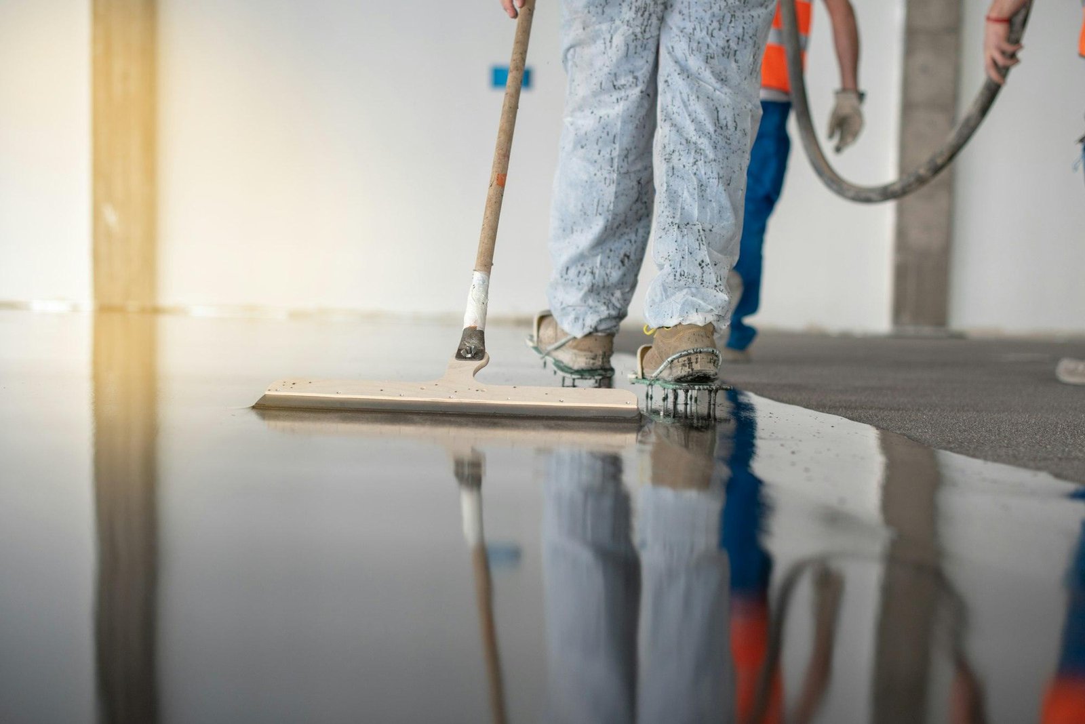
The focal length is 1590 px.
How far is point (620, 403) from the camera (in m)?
2.330
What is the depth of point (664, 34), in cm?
273.2
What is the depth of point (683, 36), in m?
2.686
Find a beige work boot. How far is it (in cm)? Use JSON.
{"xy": [681, 354], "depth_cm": 252.6}
